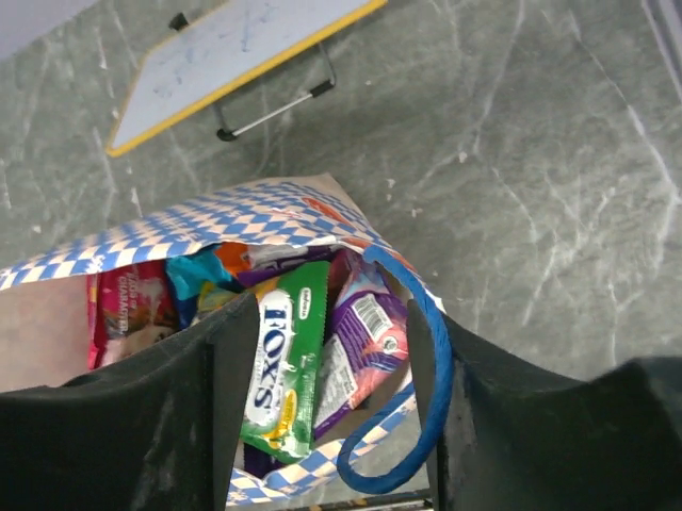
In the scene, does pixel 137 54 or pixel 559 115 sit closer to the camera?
pixel 559 115

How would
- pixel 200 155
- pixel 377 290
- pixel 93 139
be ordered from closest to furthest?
pixel 377 290 → pixel 200 155 → pixel 93 139

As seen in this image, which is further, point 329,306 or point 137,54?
point 137,54

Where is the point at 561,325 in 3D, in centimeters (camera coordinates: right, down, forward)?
(20.3, 7.0, 39.8)

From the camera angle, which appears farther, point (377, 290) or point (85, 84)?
point (85, 84)

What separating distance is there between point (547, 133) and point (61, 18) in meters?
0.67

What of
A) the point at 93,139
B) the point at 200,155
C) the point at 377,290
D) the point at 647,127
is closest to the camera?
the point at 377,290

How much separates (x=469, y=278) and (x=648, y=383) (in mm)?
400

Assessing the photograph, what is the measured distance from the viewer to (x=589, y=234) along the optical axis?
0.39 meters

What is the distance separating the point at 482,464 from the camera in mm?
76

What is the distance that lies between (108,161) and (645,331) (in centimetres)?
65.2

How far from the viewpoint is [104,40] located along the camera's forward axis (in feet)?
1.86

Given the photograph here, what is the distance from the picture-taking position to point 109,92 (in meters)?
0.56

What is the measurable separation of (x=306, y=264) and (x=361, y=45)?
280mm

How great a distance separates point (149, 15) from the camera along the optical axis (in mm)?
547

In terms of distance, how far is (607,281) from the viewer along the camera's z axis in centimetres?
38.8

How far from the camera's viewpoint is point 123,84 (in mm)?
556

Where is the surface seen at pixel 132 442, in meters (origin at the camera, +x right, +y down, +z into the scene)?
(-0.033, 0.029, 0.063)

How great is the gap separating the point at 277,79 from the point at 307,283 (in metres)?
0.29

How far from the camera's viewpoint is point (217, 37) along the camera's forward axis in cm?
42.5

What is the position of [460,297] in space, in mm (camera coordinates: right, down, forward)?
(114, 46, 425)

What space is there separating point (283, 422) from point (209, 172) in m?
0.33

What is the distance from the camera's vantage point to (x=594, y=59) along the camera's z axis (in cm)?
39.6
